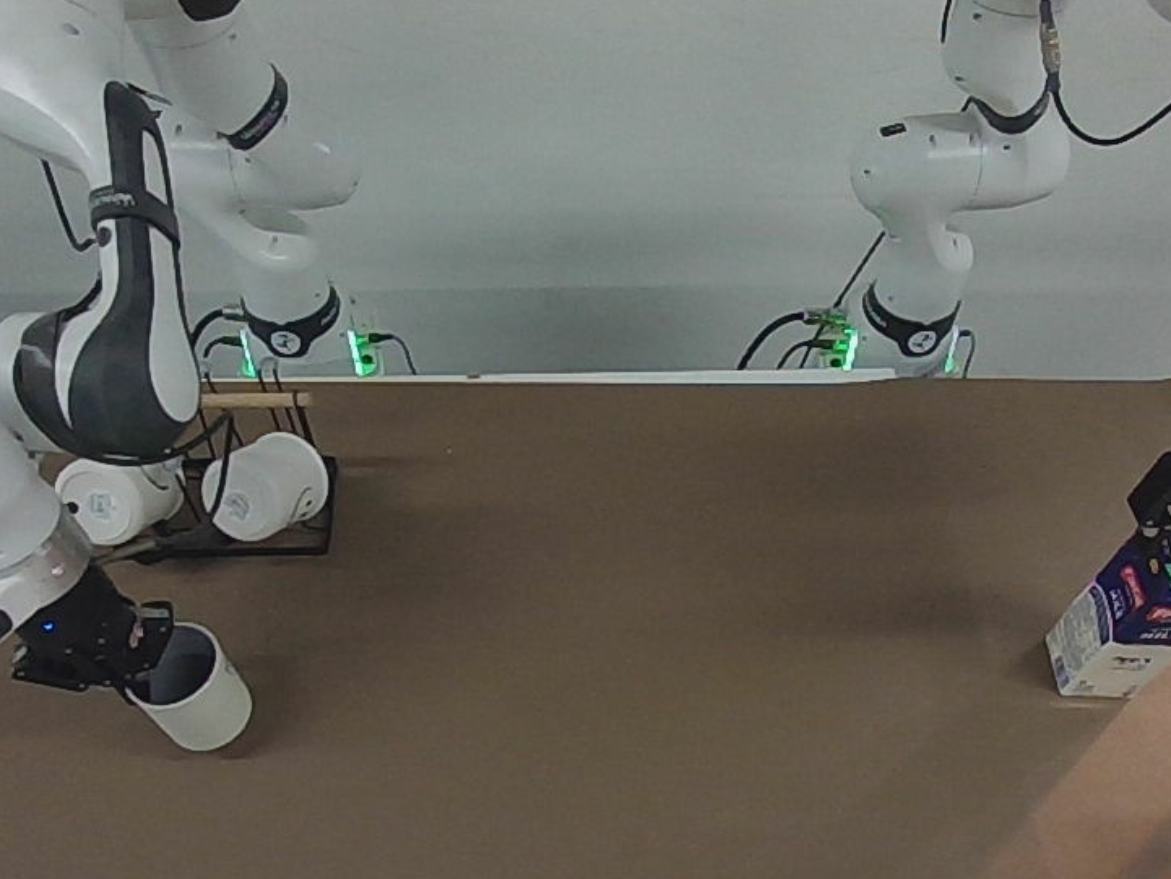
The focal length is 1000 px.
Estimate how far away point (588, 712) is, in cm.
97.8
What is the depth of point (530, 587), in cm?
106.7
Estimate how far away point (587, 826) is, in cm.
91.0
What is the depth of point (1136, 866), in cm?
89.5
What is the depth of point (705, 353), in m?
2.046
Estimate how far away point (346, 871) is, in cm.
88.1
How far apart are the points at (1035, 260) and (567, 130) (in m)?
0.919
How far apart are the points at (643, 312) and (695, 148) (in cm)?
35.3
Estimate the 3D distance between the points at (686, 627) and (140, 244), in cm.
61.0
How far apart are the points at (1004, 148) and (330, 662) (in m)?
0.915
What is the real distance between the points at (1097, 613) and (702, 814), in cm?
41.7
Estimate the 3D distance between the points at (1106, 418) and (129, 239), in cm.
108.5
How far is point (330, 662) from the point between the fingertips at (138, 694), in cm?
19.0
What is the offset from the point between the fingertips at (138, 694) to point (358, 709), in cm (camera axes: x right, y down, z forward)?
16.1, 2.8, 11.3
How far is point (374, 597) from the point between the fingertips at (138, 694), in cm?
26.0
